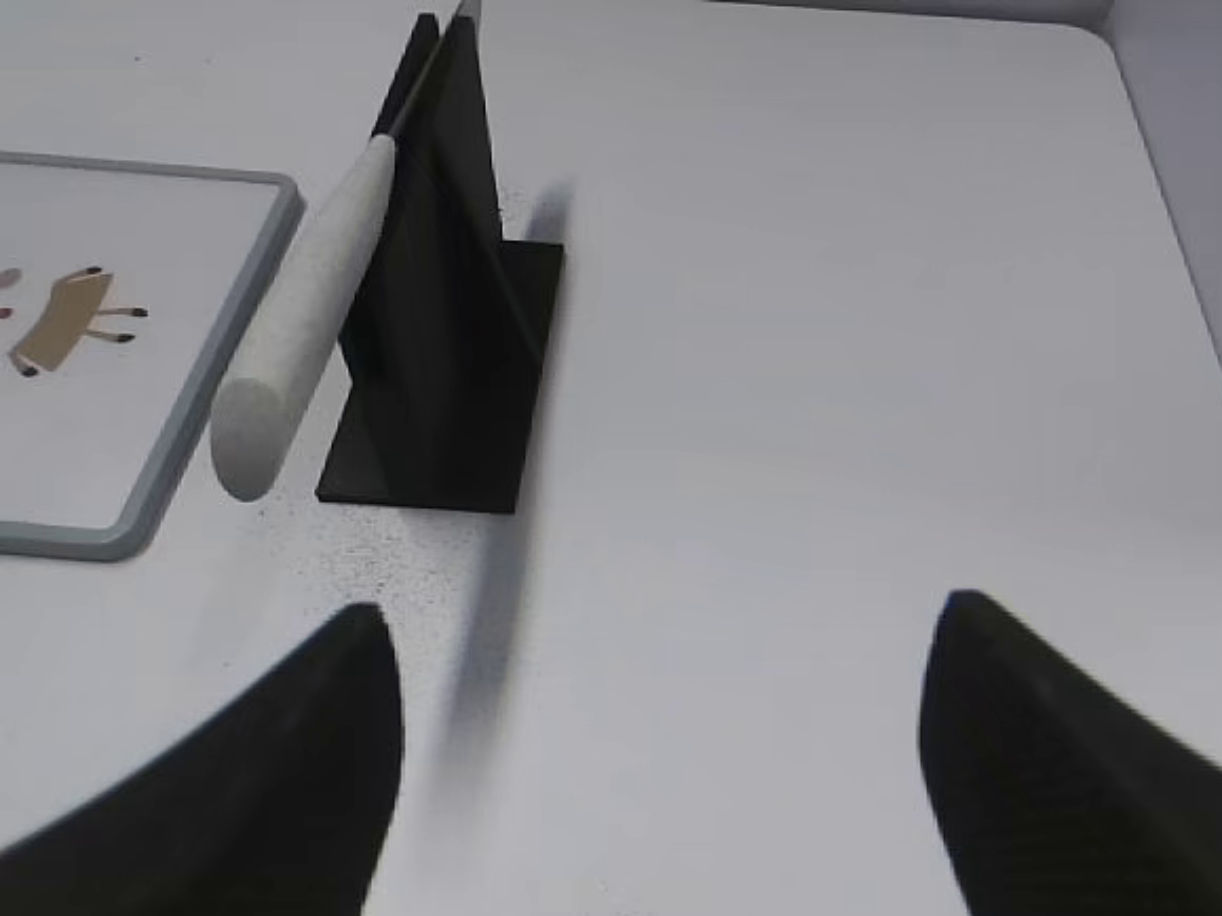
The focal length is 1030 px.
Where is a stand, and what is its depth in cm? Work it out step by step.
Pixel: (454, 317)
Opposite edges: (416, 506), (485, 102)
Span in the image = √((485 − 416)² + (506 − 102)²) = 410 px
Physical span ≈ 16.7 cm
Distance = focal length × physical span ÷ span in the image = 1030 × 16.7 ÷ 410 = 42.0 cm
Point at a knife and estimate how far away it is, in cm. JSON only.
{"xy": [298, 326], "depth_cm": 26.4}
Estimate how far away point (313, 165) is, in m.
0.522
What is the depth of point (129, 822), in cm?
7.6
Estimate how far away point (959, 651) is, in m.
0.109
